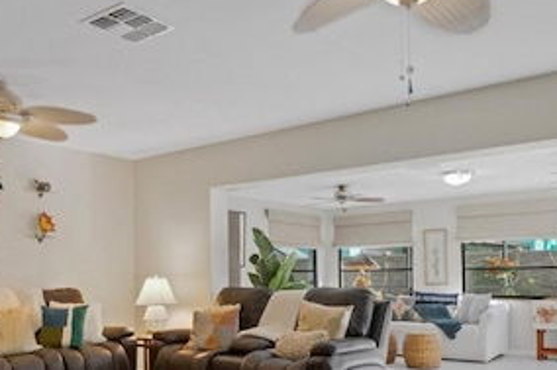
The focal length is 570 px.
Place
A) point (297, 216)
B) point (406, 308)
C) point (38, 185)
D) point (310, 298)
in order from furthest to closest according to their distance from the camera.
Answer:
1. point (297, 216)
2. point (406, 308)
3. point (38, 185)
4. point (310, 298)

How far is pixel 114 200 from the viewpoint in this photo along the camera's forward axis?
6.36m

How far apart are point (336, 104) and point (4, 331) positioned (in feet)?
10.4

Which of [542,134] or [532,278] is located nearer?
[542,134]

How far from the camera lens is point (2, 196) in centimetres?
538

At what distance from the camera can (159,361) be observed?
4.64 meters

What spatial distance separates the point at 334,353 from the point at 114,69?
238cm

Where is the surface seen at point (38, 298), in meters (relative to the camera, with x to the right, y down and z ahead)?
(-2.10, 1.01, 4.95)

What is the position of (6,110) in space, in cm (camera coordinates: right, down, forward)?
(-176, -46, 384)

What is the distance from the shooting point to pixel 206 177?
5.97 metres

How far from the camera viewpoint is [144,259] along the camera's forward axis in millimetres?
6369

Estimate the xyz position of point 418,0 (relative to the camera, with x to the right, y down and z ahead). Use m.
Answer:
(0.50, -0.64, 2.15)

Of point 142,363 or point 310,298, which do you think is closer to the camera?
point 310,298

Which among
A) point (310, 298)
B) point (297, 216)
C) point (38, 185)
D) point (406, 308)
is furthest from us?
point (297, 216)

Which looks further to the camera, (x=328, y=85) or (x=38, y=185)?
(x=38, y=185)

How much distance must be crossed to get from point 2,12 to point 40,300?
2762 mm

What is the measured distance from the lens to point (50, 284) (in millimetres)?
5586

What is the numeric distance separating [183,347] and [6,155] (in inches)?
98.0

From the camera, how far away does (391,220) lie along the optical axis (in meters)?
9.25

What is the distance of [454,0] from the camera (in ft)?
7.91

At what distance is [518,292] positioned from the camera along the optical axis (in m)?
7.95

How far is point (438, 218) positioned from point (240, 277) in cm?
355

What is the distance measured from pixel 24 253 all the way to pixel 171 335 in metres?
1.74
